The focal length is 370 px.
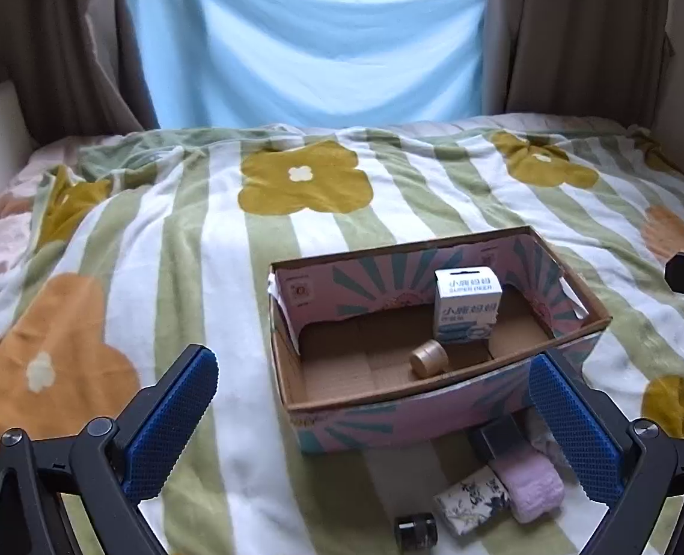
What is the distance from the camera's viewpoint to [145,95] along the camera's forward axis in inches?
33.32

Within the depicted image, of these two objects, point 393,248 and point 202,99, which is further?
point 202,99

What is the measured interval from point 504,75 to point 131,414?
1.203 m

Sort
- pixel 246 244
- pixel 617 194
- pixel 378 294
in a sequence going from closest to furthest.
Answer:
pixel 378 294 → pixel 246 244 → pixel 617 194

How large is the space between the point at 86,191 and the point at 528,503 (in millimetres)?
791

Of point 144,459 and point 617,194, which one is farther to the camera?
point 617,194

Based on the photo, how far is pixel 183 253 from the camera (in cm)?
47.6

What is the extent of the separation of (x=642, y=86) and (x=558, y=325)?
1.264m

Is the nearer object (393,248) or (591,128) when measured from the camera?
(393,248)

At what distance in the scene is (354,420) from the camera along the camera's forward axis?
0.284 metres

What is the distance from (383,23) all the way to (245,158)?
0.617 meters

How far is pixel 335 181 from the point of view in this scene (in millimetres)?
667

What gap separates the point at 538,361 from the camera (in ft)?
0.333

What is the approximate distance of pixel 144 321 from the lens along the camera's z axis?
40.0cm

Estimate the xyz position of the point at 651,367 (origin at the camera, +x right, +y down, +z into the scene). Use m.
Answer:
(0.379, 0.125, 0.332)

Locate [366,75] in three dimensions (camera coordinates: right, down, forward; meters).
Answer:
(0.068, -0.615, 1.014)

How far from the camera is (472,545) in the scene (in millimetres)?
257

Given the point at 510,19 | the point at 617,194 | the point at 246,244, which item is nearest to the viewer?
the point at 246,244

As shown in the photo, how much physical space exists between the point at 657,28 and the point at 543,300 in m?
1.268

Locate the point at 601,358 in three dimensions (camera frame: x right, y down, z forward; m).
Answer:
(0.317, 0.109, 0.369)

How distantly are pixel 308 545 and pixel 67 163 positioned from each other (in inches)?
33.18

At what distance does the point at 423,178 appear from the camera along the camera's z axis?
0.699 m

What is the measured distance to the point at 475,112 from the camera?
114.0 centimetres
